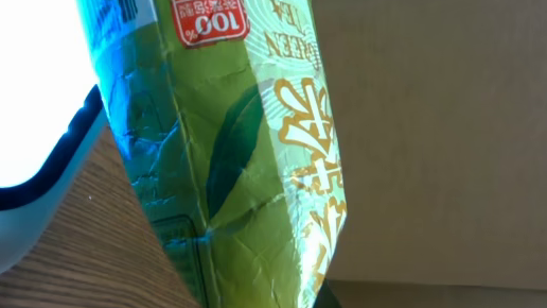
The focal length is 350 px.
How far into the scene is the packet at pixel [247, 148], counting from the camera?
2.6 inches
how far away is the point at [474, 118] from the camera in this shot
11.0 inches
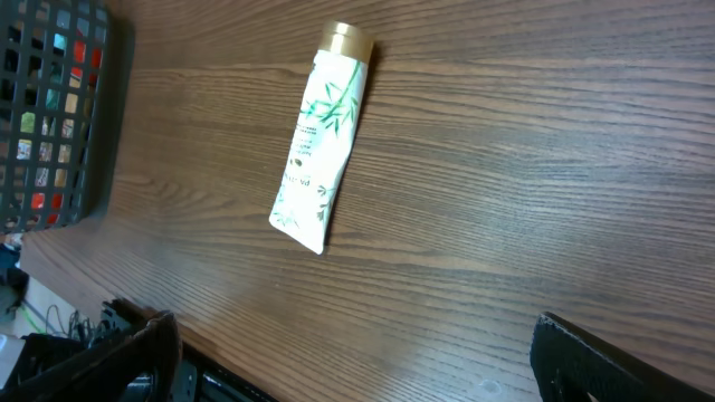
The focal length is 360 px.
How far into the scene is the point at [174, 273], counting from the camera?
19.7 inches
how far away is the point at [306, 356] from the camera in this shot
14.9 inches
